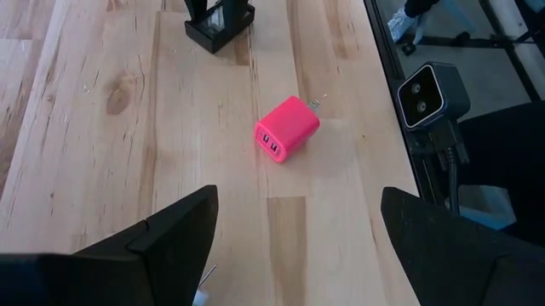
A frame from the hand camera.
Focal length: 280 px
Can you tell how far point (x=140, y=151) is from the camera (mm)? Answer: 213 mm
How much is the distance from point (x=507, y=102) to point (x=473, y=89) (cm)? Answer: 17.4 cm
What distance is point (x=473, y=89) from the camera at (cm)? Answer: 128.7 cm
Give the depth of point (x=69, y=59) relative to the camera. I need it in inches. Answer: 9.1 in
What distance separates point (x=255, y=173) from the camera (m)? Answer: 0.221 m
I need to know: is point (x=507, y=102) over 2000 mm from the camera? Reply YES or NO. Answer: NO
